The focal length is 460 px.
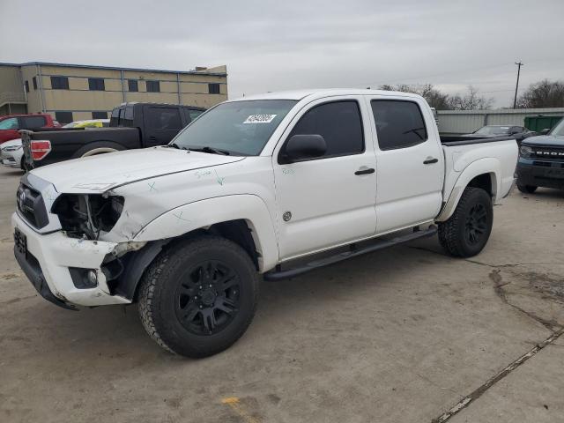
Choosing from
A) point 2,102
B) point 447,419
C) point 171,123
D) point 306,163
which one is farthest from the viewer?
point 2,102

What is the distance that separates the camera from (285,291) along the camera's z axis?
179 inches

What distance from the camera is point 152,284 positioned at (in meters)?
2.94

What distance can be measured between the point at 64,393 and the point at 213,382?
92 cm

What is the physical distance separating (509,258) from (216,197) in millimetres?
3929

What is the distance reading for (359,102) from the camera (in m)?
4.20

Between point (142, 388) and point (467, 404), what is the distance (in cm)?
199

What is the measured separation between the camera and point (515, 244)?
19.7 feet

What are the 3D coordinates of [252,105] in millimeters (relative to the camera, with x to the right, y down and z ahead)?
(-271, -974, 4223)

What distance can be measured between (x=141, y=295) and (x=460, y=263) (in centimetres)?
374

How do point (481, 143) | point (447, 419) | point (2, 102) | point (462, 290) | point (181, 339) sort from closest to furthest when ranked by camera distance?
point (447, 419) → point (181, 339) → point (462, 290) → point (481, 143) → point (2, 102)

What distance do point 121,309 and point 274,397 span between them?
1.90m

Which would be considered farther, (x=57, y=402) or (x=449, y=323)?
(x=449, y=323)

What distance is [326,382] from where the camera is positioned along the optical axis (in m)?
2.95

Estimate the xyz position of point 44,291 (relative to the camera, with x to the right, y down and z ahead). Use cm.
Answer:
(-158, 53, 307)

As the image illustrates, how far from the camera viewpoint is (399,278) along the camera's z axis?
4844 mm

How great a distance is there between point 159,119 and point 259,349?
6768 mm

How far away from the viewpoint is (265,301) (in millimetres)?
4312

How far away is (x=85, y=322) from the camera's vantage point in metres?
3.88

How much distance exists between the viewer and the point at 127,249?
283cm

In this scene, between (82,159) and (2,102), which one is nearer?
(82,159)

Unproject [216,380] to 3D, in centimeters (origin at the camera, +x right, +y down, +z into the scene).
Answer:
(-43, 110, 301)

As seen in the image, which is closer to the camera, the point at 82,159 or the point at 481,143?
the point at 82,159
